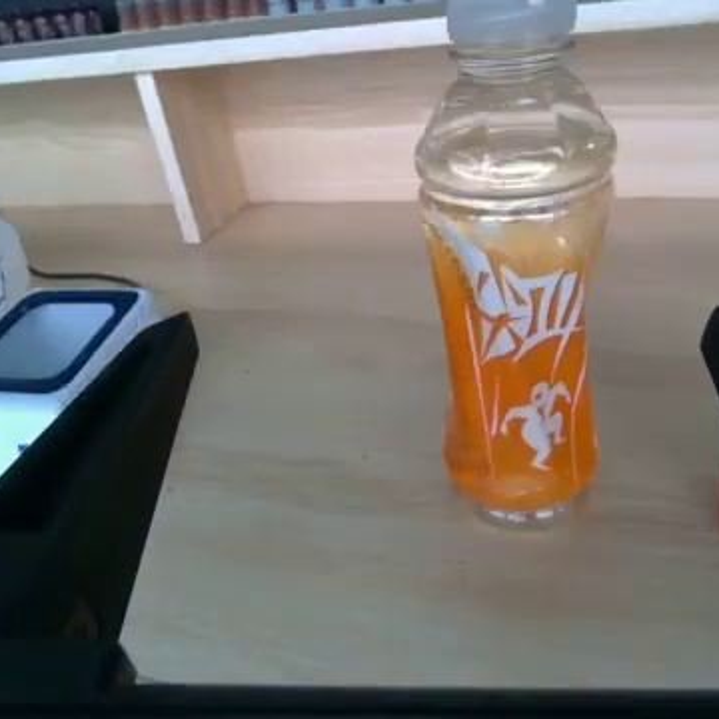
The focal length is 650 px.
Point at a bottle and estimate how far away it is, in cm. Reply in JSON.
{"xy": [514, 160], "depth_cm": 20.7}
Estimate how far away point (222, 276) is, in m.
0.506
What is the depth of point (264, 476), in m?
0.314
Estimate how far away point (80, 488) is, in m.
0.081
